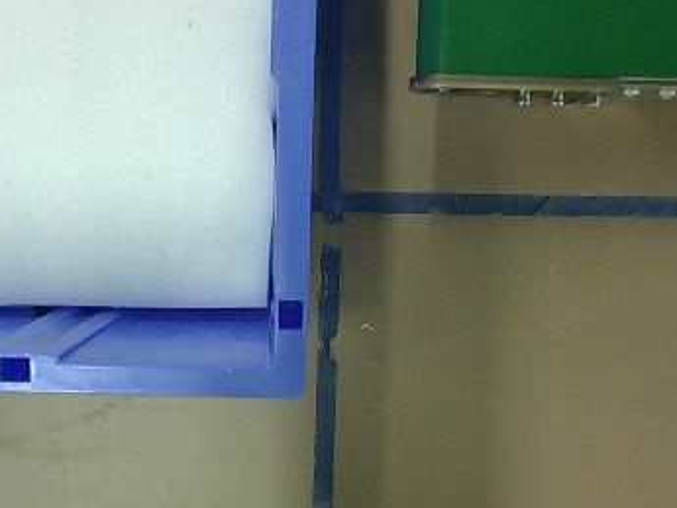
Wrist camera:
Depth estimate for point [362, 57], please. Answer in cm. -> approx. 44.2 centimeters
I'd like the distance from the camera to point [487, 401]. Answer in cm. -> approx. 45.2 centimeters
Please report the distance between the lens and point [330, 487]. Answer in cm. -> approx. 45.0 centimeters
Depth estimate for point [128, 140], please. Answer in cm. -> approx. 40.3 centimeters
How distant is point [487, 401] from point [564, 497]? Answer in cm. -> approx. 6.3 centimeters
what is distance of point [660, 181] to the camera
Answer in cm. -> approx. 45.2 centimeters
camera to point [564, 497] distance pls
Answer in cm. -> approx. 45.6 centimeters
